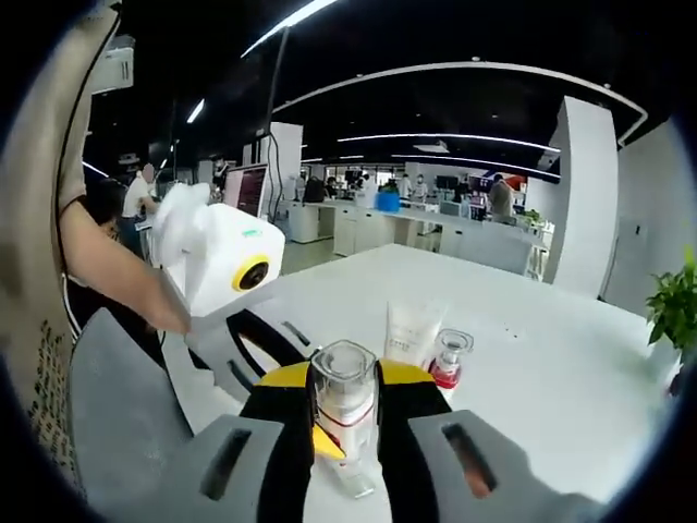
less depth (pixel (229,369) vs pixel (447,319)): pixel (229,369)
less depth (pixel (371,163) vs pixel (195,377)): pixel (195,377)
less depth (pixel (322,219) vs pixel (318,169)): pixel (322,219)
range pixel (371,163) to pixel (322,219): 212 cm
